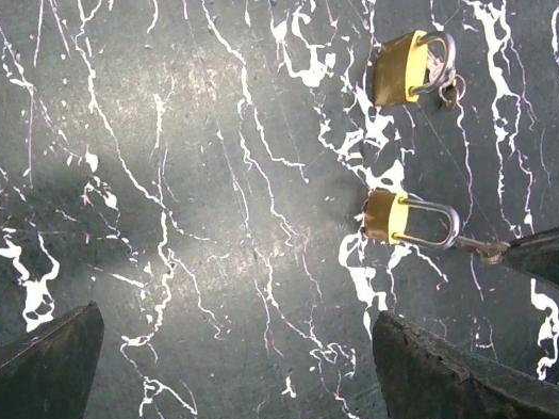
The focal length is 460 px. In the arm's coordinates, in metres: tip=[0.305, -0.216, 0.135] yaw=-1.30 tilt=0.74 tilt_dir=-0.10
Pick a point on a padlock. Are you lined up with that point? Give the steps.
Padlock: at (400, 66)
Going straight down, the gripper lands at: (169, 253)
Error right in the picture ≈ 0.124 m
Error up in the picture ≈ 0.102 m
Picture right, in the arm's axes = (cos(yaw), sin(yaw)) = (cos(-1.30), sin(-1.30)) = (0.267, -0.964)
Picture up, in the arm's axes = (-sin(yaw), cos(yaw)) = (0.964, 0.267)
Move = error right * picture right + error up * picture up = 0.124 * (0.267, -0.964) + 0.102 * (0.964, 0.267) = (0.131, -0.092) m
Target = tip + move = (0.305, -0.216) + (0.131, -0.092) = (0.436, -0.308) m
Distance to move = sqrt(0.131^2 + (-0.092)^2) = 0.160 m
Lined up (within 0.02 m)? 0.160 >= 0.02, so no
